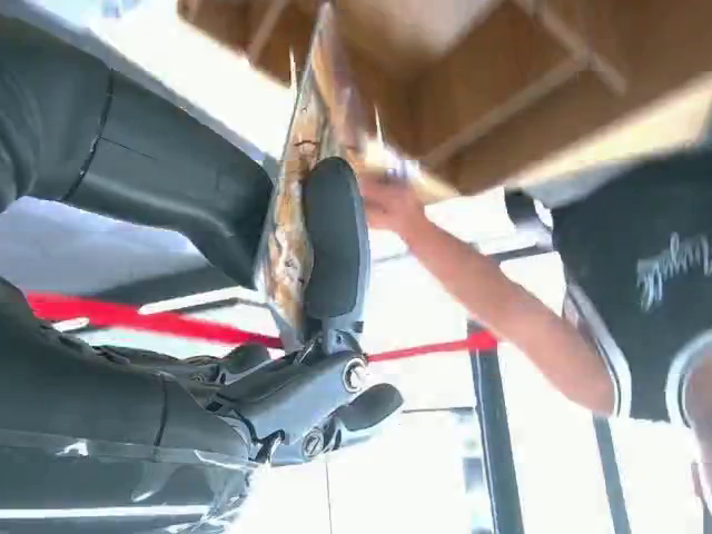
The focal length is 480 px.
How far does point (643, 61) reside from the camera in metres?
0.193

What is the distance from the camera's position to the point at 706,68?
7.08 inches

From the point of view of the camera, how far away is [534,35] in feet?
0.711

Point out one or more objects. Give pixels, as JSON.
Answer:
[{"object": "card", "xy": [298, 210]}]

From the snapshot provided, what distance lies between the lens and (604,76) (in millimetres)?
199

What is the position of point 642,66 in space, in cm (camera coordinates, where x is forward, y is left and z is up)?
(19.3, -11.0, 7.7)

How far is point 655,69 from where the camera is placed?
0.621 ft

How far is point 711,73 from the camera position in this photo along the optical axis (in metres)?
0.179

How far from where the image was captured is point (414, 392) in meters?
3.557

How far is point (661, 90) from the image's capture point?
0.187 metres
